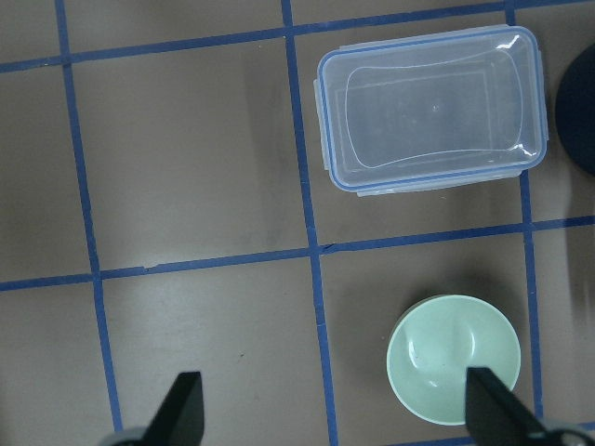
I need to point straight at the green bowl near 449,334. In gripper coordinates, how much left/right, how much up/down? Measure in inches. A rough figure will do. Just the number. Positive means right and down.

(+6, +4)

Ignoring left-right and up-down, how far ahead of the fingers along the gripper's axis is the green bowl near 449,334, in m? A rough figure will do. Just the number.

0.31

